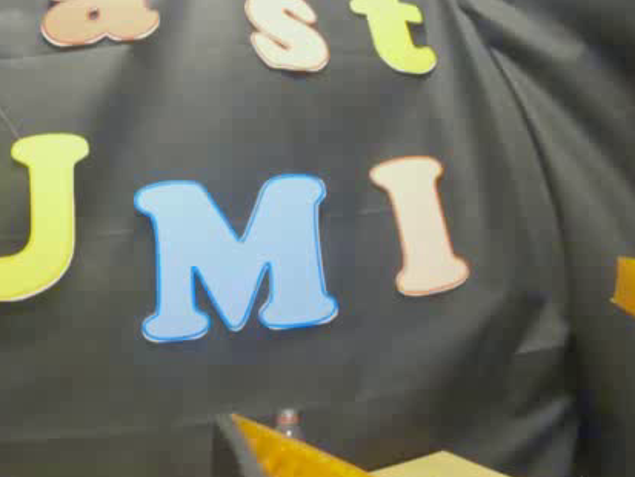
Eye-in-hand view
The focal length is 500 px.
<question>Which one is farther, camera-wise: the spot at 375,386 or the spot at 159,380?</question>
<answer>spot at 375,386</answer>
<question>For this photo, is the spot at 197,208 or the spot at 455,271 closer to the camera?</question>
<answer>spot at 197,208</answer>
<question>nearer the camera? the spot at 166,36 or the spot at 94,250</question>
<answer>spot at 94,250</answer>
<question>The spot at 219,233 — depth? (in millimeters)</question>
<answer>886</answer>
